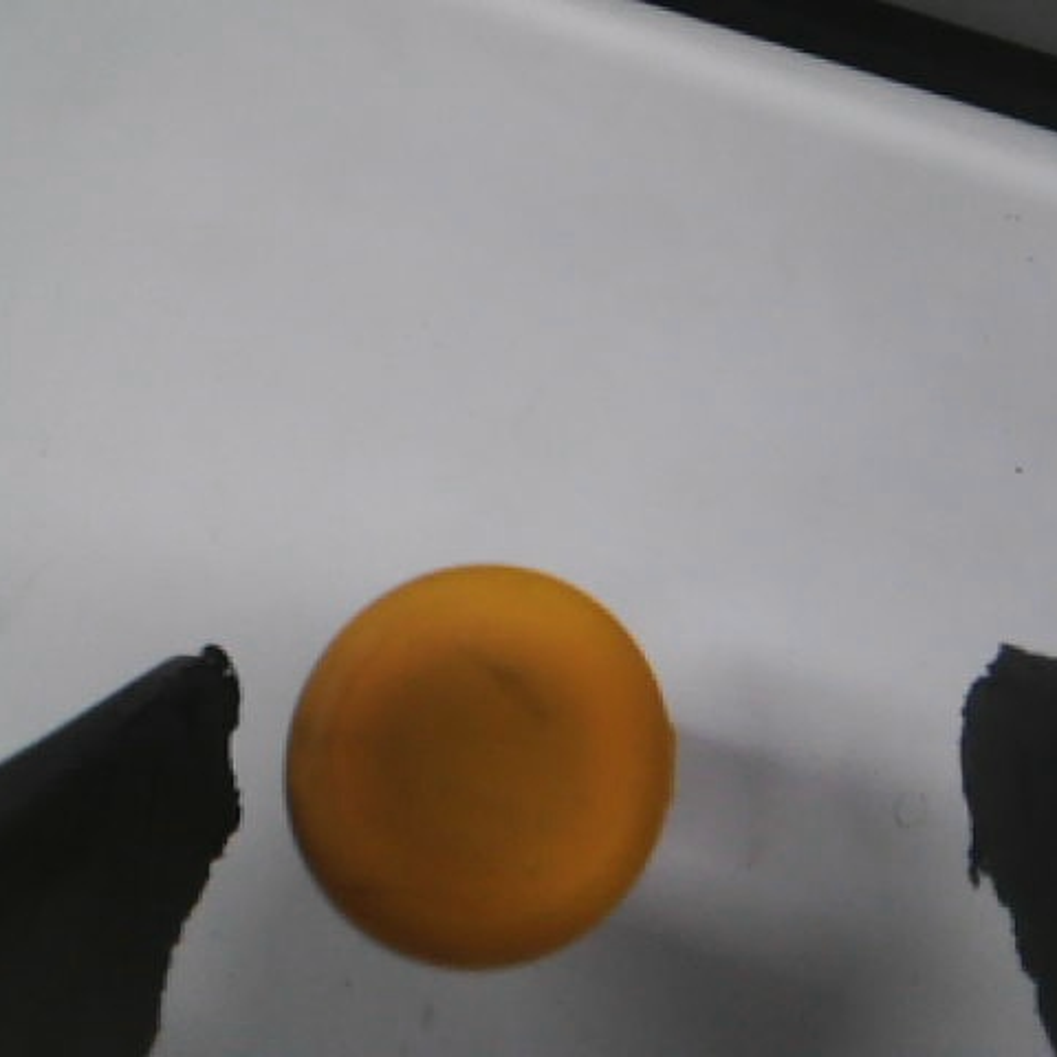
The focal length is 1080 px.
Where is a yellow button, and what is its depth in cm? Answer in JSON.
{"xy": [481, 747], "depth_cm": 10.7}
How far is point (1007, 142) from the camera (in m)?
0.228
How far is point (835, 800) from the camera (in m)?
0.184
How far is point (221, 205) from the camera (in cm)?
20.6
